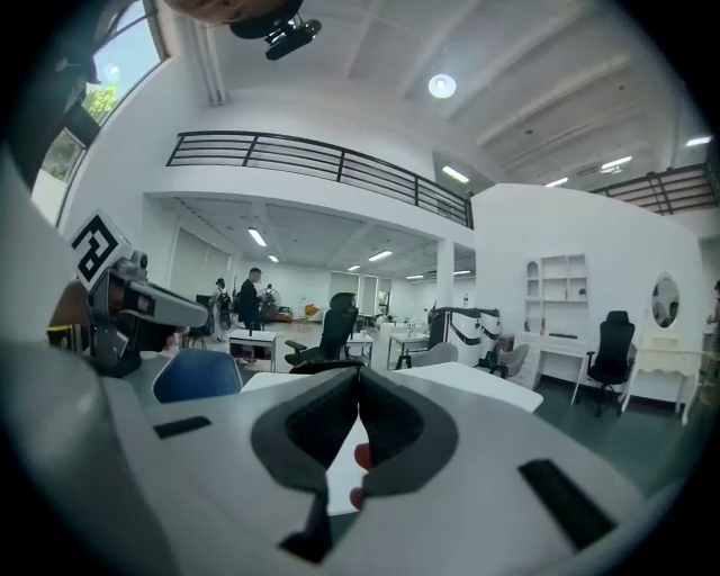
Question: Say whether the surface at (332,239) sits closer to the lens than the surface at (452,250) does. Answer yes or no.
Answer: no

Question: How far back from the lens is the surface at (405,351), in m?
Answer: 2.63

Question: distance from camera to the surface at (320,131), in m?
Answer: 2.44

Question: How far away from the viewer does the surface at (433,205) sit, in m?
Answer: 3.09

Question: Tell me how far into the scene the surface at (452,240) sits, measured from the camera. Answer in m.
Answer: 2.97

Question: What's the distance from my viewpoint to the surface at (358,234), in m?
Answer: 3.38

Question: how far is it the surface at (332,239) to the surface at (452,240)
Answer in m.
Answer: 2.68

